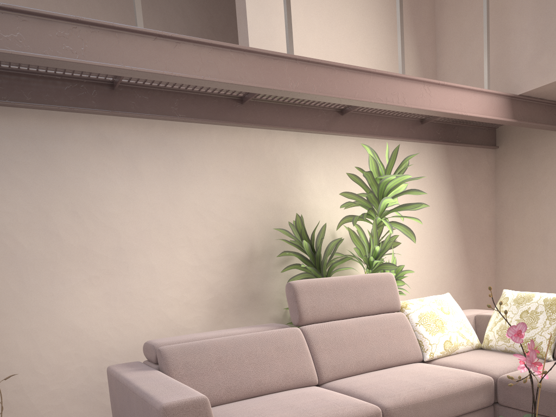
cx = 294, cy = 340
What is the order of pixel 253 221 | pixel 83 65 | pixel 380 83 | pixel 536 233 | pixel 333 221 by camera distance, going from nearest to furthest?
pixel 83 65, pixel 380 83, pixel 253 221, pixel 333 221, pixel 536 233

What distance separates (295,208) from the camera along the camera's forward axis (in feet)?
12.4

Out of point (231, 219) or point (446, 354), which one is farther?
point (231, 219)

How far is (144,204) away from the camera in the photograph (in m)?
3.20

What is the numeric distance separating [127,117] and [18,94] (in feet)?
1.97

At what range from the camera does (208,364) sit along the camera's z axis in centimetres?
240

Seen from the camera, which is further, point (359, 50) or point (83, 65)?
point (359, 50)

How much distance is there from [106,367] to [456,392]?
2151 millimetres

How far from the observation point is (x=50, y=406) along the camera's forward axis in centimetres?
303

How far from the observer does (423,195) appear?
4449 millimetres

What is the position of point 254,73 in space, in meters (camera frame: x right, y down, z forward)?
(-0.23, -1.50, 2.76)

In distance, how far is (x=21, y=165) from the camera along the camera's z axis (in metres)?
2.83

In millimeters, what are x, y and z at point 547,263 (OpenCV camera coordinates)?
(2348, -711, 4579)

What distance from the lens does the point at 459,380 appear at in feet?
8.38

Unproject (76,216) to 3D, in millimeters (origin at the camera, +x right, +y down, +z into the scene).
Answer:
(-1332, -751, 3002)

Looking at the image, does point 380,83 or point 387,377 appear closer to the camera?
point 387,377

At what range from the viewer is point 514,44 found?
385 centimetres

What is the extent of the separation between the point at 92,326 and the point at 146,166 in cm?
109

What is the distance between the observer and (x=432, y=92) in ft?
11.3

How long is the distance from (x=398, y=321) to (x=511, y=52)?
2526mm

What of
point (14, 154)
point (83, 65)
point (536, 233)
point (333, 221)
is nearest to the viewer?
point (83, 65)

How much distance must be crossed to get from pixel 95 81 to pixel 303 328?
1962 millimetres

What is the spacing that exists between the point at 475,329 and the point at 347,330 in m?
1.21
